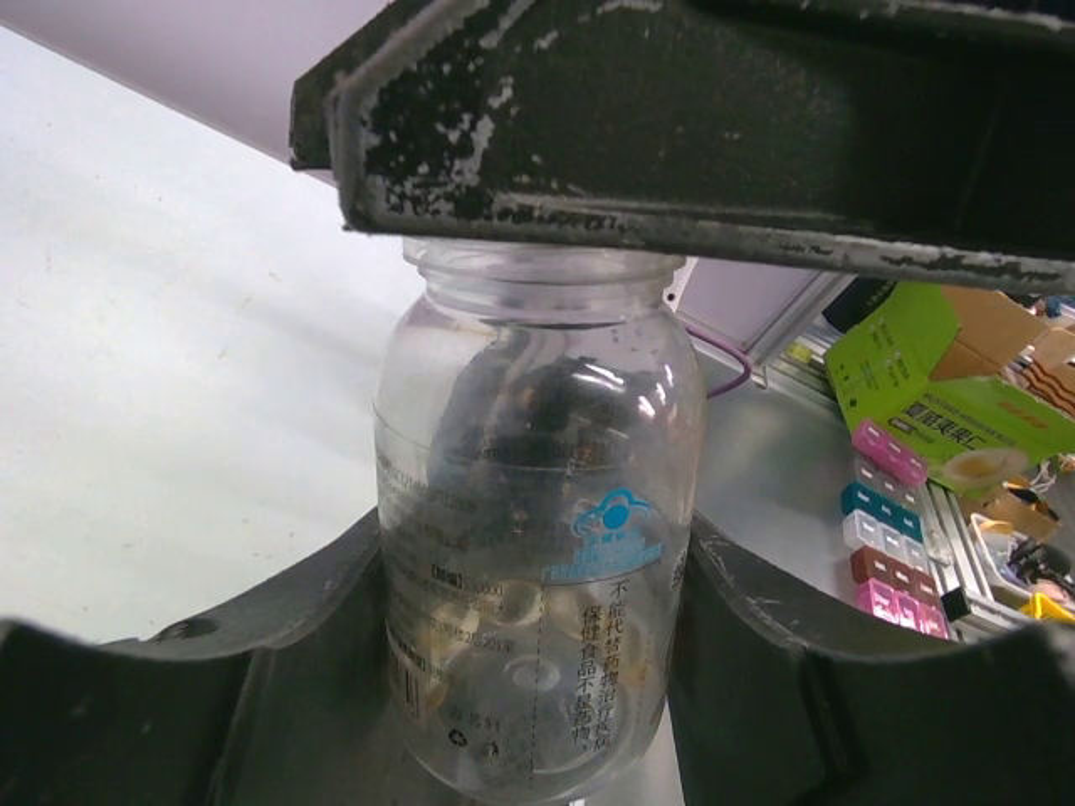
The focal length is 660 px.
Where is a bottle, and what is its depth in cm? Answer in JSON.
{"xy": [540, 407], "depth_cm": 8.8}
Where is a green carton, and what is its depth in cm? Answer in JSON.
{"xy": [919, 370], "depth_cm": 72.3}
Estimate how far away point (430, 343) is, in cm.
9.5
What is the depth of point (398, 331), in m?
0.10
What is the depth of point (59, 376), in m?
0.43
